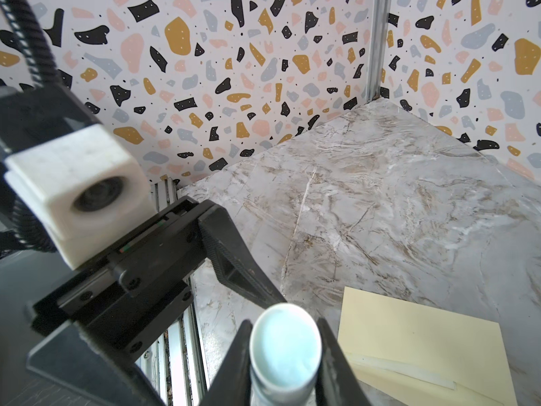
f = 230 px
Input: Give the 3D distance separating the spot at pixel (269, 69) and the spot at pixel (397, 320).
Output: Approximately 62.4cm.
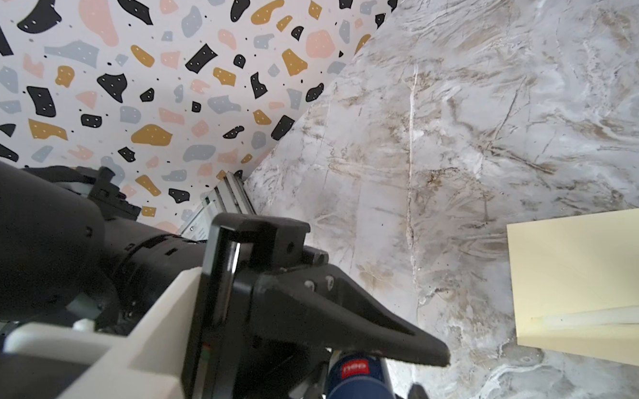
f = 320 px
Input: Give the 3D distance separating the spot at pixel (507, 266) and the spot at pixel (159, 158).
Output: Approximately 62.8cm.
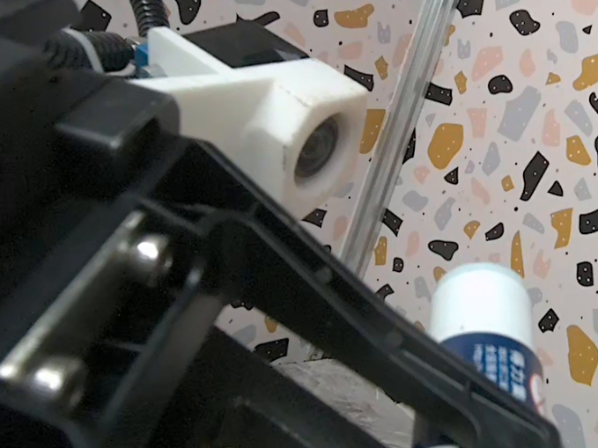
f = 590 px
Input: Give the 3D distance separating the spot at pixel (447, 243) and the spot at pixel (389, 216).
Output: Approximately 11.4cm.
